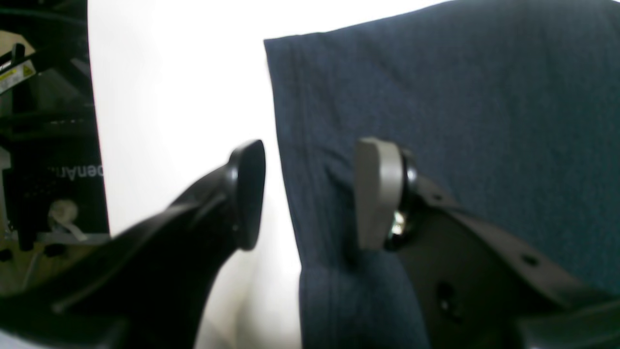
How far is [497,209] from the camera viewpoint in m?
0.15

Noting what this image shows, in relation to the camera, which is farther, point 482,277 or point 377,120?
point 377,120

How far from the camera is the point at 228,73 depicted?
171 mm

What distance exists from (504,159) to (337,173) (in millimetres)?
96

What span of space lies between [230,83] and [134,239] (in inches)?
5.23

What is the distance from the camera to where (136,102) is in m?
0.19

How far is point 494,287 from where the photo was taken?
57 millimetres

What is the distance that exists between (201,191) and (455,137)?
13.7cm

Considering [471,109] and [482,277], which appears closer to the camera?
[482,277]

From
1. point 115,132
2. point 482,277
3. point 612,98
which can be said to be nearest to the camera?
point 482,277

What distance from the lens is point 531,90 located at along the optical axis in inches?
5.61

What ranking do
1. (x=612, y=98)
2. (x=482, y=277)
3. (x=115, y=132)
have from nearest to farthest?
(x=482, y=277) → (x=612, y=98) → (x=115, y=132)

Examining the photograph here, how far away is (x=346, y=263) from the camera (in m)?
0.17

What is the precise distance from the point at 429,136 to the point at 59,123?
91.6cm

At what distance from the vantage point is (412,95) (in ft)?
0.49

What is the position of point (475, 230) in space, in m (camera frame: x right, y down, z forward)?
(0.039, 0.013, 0.064)

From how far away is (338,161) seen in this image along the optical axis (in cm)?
16.1

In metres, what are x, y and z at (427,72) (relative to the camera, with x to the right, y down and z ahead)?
(0.064, -0.059, 0.148)

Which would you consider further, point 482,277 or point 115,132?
point 115,132

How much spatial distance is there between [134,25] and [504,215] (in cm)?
27.2

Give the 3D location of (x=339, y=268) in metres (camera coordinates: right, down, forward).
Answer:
(0.016, 0.058, 0.167)

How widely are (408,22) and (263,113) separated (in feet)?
0.33

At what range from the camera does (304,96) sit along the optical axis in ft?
0.53
